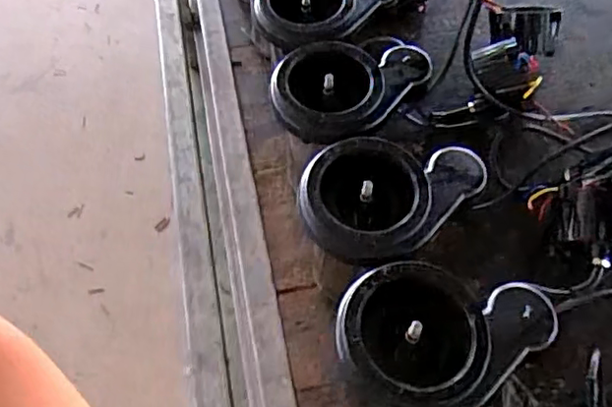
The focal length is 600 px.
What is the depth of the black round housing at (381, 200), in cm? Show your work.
Endpoints: (297, 186), (485, 186)
Actual size: about 17.7 cm
Size in pixels = 485 - 297 = 188 px
Distance = focal length * actual size / size in pixels = 600 * 17.7 / 188 = 56.5 cm
